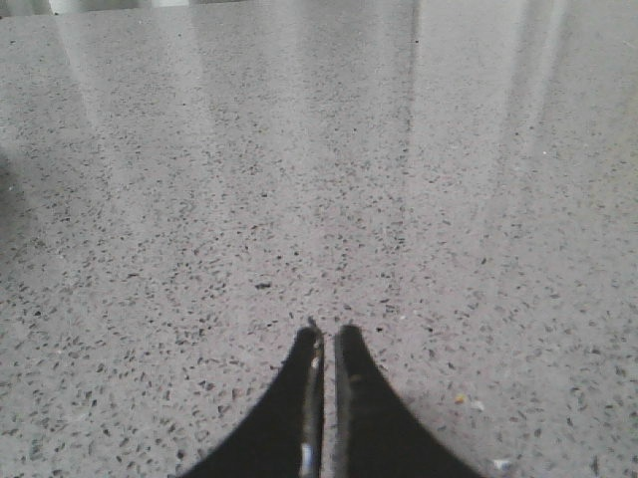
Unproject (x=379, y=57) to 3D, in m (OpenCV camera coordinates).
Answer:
(0.047, -0.144, 0.412)

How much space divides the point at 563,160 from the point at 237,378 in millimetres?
206

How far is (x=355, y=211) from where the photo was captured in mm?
233

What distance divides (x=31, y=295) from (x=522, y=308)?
0.189 metres

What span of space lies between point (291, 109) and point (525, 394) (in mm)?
240

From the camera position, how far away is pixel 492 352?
0.163 metres

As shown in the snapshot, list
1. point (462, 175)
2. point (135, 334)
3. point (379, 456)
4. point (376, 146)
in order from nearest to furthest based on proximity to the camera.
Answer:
point (379, 456) → point (135, 334) → point (462, 175) → point (376, 146)

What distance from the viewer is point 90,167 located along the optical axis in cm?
27.7

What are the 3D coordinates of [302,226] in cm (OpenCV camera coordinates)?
(-0.9, -0.1, 22.4)

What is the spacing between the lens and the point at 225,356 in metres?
0.166

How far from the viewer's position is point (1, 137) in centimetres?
31.2

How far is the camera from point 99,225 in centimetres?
23.2

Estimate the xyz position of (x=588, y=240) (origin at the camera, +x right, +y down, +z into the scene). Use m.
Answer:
(0.112, 0.005, 0.208)

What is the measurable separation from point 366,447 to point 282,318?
11.2 cm

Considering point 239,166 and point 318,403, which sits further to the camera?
point 239,166

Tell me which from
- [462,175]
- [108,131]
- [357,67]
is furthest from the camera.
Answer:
[357,67]

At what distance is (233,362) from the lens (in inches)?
6.46

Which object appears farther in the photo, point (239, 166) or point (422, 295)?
point (239, 166)

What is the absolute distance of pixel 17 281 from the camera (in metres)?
0.202

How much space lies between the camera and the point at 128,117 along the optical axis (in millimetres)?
332

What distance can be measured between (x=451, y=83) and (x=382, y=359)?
0.257 meters

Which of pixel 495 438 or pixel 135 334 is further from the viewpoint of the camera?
pixel 135 334

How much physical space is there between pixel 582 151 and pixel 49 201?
0.283 meters
